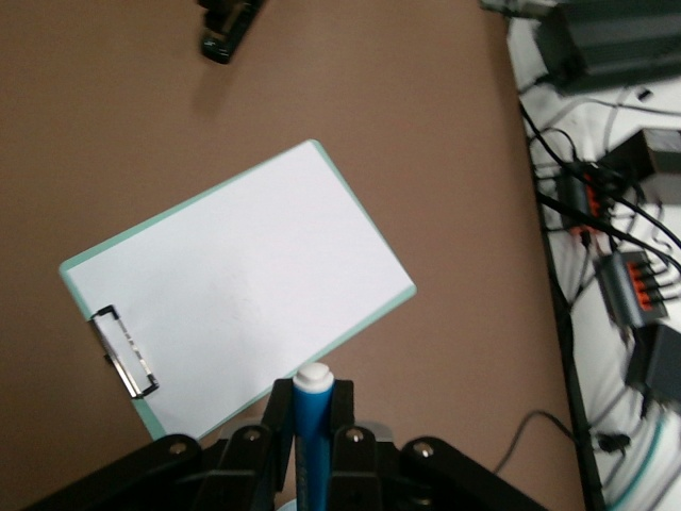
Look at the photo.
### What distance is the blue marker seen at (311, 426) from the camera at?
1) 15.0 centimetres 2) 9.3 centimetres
1

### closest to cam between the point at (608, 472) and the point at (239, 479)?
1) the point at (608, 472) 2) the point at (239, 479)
2

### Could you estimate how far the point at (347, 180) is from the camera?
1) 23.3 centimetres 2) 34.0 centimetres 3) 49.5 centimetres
3

